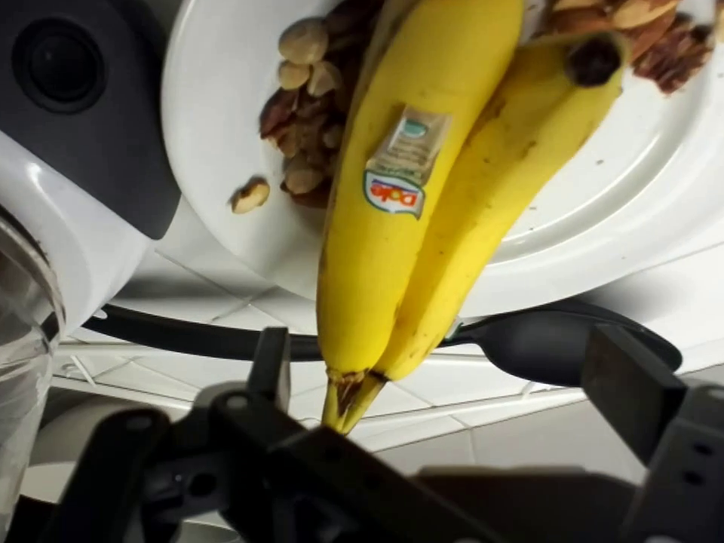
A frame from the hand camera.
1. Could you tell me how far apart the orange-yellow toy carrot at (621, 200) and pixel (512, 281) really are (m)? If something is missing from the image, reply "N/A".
N/A
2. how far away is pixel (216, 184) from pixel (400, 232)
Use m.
Looks like 0.066 metres.
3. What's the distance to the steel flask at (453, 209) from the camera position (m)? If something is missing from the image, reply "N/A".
N/A
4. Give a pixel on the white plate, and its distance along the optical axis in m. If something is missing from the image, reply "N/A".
(212, 135), 0.174 metres
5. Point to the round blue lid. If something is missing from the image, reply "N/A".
N/A
